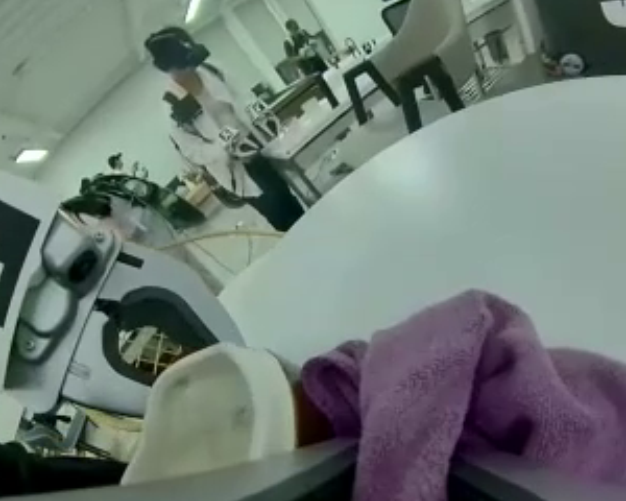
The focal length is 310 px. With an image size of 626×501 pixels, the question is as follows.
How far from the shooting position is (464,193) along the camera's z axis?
0.21 metres

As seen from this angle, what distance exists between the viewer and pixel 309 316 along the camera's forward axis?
231 mm

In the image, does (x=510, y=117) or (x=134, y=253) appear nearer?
(x=134, y=253)

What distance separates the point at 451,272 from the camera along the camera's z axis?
170 millimetres

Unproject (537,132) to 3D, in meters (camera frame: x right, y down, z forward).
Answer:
(0.167, -0.097, 0.199)

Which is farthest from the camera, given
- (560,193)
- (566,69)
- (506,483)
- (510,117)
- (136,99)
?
(136,99)

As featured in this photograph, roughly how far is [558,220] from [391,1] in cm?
330.6

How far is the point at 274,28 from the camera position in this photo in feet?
14.58

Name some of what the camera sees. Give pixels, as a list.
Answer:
- purple cloth [549, 399]

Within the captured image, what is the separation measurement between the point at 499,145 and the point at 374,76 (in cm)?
112.3

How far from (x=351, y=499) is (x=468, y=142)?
10.65 inches

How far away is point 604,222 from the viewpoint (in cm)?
11.9

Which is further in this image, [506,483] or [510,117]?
[510,117]

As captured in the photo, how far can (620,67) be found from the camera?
114.8 centimetres

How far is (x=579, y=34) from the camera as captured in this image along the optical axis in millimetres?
1239

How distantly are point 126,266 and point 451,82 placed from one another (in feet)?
2.71

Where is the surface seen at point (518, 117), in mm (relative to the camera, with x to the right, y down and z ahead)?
(170, -121, 227)

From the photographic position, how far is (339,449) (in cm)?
8.6
